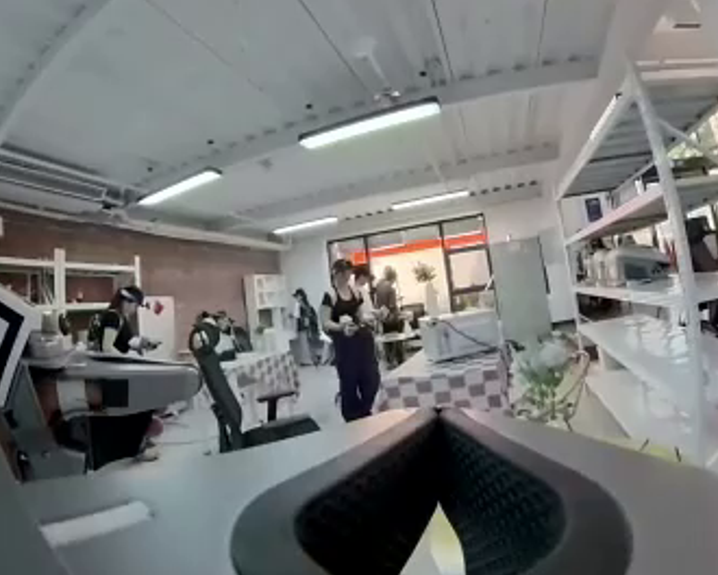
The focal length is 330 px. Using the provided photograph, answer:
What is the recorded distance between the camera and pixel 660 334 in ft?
5.425

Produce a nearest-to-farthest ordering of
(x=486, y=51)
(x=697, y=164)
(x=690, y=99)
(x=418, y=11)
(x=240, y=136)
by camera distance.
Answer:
1. (x=690, y=99)
2. (x=418, y=11)
3. (x=486, y=51)
4. (x=240, y=136)
5. (x=697, y=164)

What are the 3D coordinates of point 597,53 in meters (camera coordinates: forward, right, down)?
(1.763, 1.829, -1.874)

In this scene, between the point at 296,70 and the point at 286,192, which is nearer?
the point at 296,70

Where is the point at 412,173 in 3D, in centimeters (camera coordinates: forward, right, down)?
(429.3, 69.6, -156.6)

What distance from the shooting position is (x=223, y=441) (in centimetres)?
172.3

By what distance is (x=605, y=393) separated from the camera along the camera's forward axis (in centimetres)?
209.1

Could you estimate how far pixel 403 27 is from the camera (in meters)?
1.728

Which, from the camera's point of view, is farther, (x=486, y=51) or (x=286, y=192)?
(x=286, y=192)

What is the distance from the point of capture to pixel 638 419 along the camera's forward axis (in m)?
1.560

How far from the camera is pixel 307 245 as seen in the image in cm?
510.3

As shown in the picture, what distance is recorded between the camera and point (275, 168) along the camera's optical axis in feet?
12.760

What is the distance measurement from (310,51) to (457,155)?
102.81 inches

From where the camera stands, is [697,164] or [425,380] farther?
[697,164]

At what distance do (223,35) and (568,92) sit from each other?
302.9cm

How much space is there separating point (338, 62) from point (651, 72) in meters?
2.021

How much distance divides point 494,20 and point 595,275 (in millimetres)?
2019

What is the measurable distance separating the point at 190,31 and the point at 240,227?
12.338 ft

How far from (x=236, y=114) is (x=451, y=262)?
3402mm

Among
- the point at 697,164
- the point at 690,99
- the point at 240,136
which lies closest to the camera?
the point at 690,99

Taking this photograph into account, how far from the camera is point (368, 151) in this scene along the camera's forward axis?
3.660 metres

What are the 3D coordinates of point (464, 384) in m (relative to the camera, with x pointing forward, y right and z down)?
(1.565, 0.507, 0.494)

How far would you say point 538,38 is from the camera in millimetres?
1714
